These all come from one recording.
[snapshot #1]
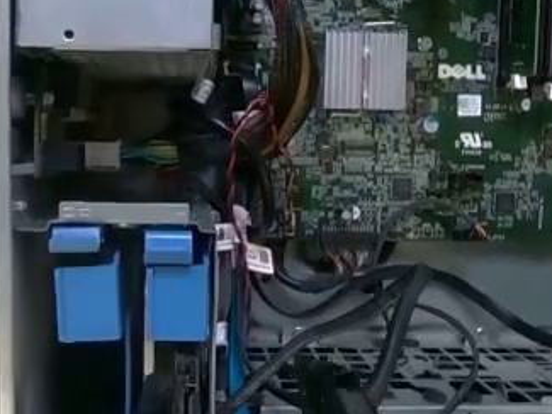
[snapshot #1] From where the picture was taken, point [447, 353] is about 0.387 meters away.
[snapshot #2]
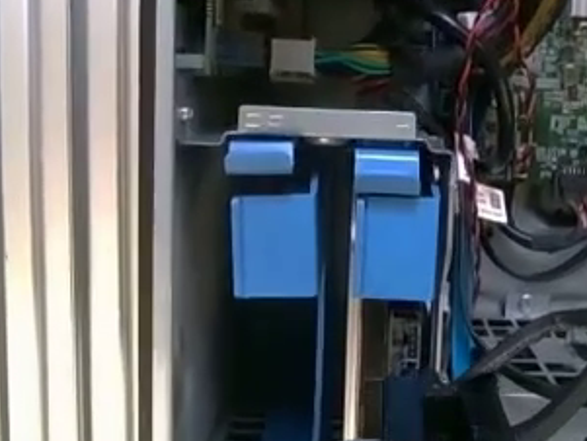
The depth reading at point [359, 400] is 0.207 meters.
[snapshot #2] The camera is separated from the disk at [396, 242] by 0.193 meters.
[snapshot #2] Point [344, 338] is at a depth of 0.223 meters.
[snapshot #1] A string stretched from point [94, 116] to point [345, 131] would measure 0.138 meters.
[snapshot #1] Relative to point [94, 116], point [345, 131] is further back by 0.069 meters.
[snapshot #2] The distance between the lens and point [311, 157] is 0.201 meters.
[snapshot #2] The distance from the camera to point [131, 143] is 0.353 meters.
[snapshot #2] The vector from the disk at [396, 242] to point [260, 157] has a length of 0.040 meters.
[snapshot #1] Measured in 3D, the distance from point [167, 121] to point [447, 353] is 0.200 meters.
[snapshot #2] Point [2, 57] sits 0.348 meters from the camera.
